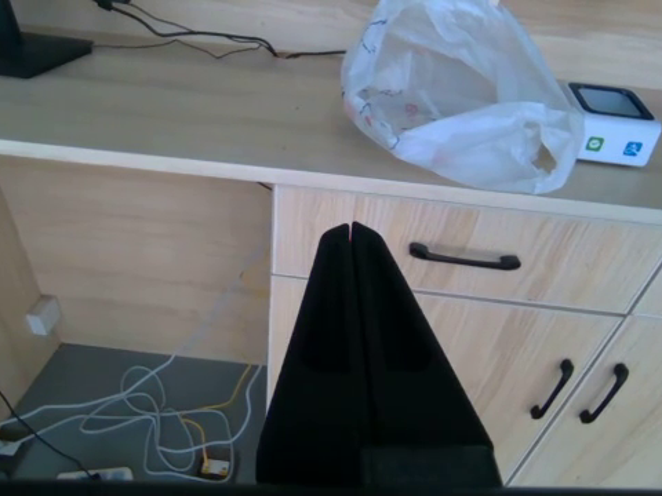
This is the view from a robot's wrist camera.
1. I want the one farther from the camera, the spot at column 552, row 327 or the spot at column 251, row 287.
spot at column 251, row 287
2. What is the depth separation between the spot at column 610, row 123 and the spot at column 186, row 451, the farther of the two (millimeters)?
677
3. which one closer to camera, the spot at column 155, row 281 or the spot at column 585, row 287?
spot at column 585, row 287
